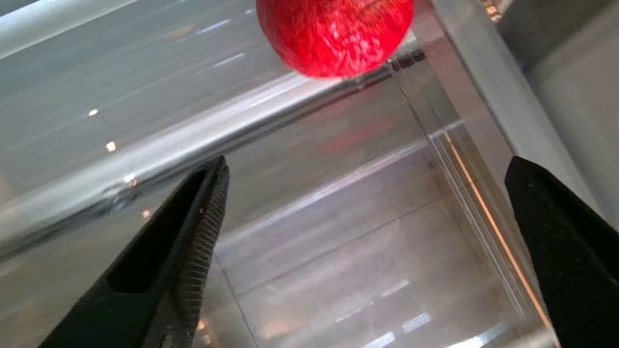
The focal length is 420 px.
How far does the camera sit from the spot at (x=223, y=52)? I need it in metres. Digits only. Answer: 0.269
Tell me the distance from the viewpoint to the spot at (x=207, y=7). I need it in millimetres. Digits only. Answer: 265
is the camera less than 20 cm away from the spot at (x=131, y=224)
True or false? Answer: false
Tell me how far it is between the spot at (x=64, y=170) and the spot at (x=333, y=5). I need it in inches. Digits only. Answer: 7.7
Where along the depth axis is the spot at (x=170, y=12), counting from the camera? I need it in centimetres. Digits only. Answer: 26.3
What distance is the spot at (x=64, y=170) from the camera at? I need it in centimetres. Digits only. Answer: 26.5
